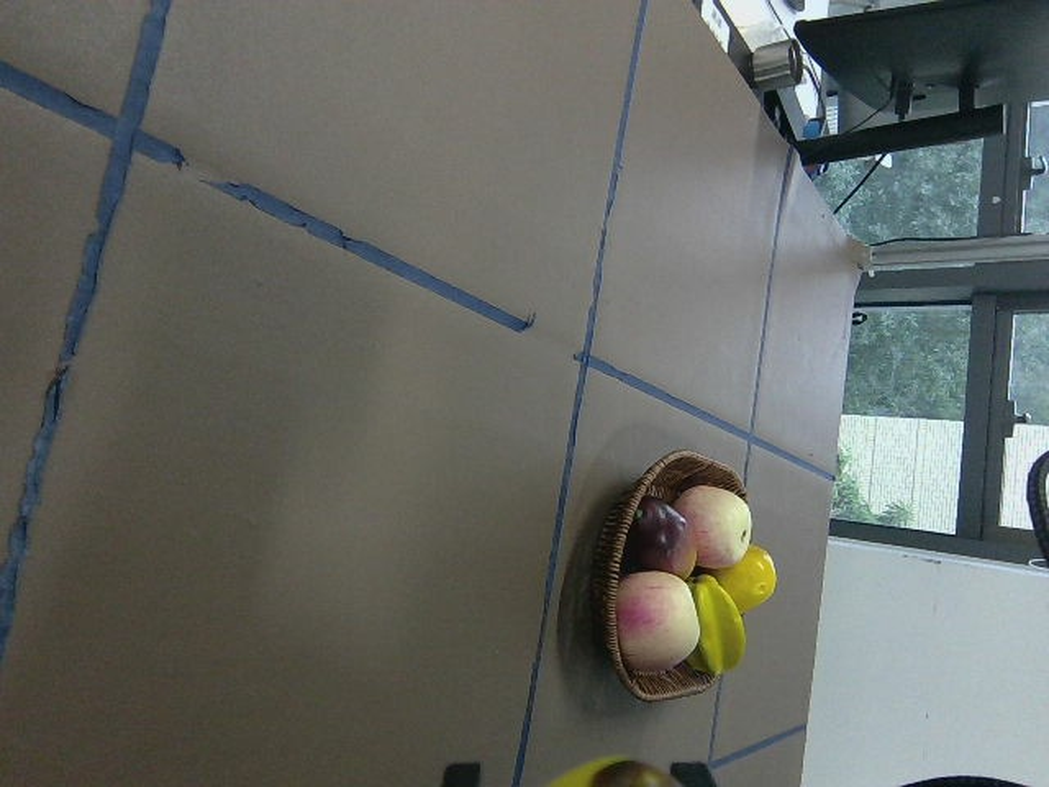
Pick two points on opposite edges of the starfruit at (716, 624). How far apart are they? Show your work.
Real size ≈ 9.1 cm
Edge pixels: (715, 674), (717, 581)
Size in the image = √((717 - 715)² + (674 - 581)²) = 93 px
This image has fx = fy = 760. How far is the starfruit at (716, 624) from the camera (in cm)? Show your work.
Depth = focal length × real size / size in the image = 760 × 9.1 / 93 = 74.4 cm
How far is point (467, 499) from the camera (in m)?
0.535
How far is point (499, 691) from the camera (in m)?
0.572
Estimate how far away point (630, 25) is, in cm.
68.1
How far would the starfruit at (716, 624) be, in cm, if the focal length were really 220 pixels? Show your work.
Depth = focal length × real size / size in the image = 220 × 9.1 / 93 = 21.5 cm
